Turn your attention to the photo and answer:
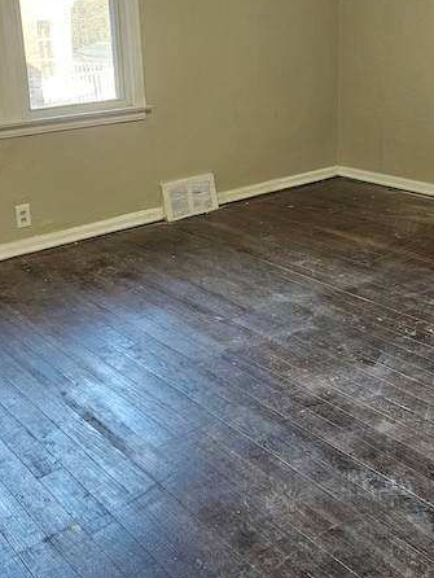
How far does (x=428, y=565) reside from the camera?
6.03 feet

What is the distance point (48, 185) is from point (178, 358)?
1.68m

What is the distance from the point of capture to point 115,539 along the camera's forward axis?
1976 millimetres

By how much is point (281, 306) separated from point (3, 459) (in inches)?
57.3

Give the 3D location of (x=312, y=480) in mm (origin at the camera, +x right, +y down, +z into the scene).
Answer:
(288, 561, 2153)

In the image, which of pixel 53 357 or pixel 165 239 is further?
pixel 165 239

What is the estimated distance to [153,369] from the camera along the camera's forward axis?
9.16ft

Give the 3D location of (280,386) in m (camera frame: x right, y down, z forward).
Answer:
(0.24, 0.36, 2.63)

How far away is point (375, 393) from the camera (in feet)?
8.43

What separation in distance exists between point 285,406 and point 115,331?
0.94 m

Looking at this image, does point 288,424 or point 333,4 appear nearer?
point 288,424

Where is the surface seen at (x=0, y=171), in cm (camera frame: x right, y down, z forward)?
(-122, -66, 381)

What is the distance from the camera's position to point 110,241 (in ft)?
13.8

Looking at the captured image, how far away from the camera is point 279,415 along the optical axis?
246 centimetres

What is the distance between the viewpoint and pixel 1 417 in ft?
8.33

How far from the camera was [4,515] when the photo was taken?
6.85 feet

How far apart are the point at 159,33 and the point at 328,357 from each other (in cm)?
243

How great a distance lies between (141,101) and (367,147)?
1.96m

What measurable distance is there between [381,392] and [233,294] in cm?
105

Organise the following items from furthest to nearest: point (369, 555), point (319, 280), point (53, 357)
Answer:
1. point (319, 280)
2. point (53, 357)
3. point (369, 555)

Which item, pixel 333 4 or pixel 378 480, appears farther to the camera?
pixel 333 4

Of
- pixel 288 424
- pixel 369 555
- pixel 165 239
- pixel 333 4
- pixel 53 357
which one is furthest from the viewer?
pixel 333 4

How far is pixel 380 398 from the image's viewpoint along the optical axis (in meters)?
2.54
